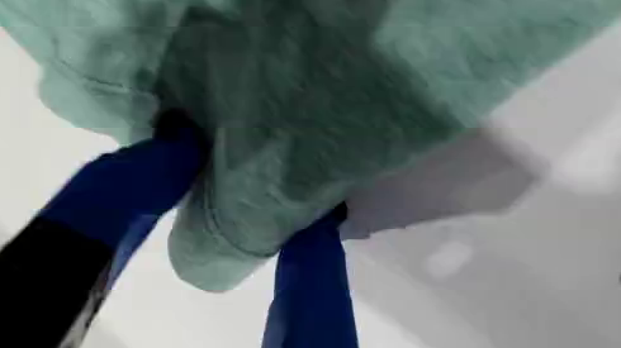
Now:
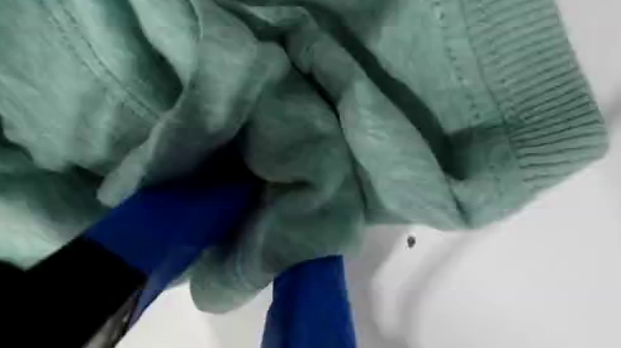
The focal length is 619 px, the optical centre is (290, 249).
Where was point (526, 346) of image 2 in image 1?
out of view
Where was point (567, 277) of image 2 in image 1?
out of view
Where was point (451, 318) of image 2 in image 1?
out of view
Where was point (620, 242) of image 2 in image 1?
out of view
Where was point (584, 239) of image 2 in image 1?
out of view
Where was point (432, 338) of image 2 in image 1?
out of view
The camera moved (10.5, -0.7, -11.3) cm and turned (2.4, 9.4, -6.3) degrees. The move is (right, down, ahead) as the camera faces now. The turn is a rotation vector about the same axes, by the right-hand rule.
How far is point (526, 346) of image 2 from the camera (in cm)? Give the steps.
Match in image 1: out of view, so can't triangulate
Depth by eye ≈ 18.7 cm
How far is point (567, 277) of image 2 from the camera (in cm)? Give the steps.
Match in image 1: out of view, so can't triangulate
Depth by eye ≈ 17.1 cm
